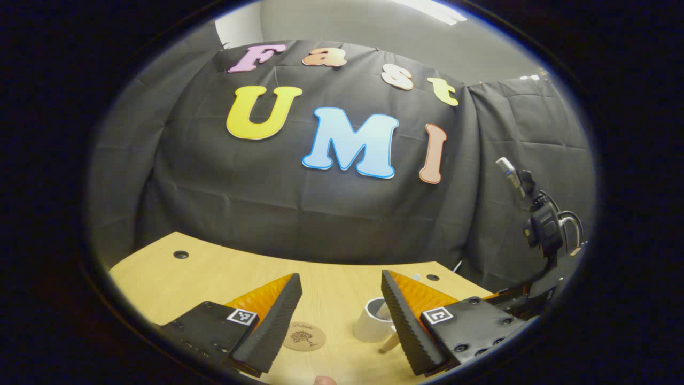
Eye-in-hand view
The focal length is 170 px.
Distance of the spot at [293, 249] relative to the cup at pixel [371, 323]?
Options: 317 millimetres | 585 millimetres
585 millimetres
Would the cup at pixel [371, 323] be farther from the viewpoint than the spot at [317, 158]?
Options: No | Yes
No
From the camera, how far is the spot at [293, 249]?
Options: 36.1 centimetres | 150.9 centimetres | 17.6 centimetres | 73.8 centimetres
73.8 centimetres
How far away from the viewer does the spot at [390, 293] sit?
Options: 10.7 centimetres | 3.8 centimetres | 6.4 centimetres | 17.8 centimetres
10.7 centimetres
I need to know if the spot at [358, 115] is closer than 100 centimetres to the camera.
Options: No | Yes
Yes
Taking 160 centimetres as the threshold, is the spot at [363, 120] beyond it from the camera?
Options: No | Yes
No
